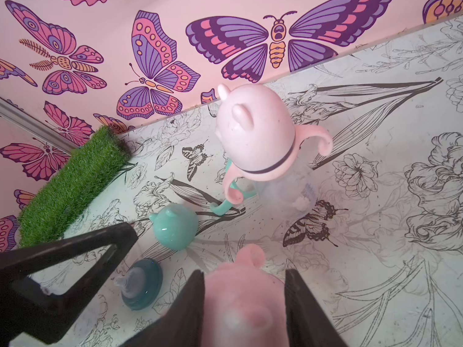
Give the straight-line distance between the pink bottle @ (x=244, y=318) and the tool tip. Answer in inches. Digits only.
0.5
